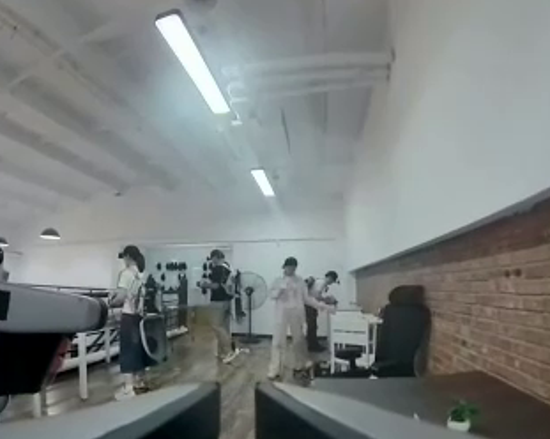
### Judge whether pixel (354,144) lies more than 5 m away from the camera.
No

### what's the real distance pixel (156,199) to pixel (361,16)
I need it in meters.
4.64 m

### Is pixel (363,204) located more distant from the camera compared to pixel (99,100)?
Yes

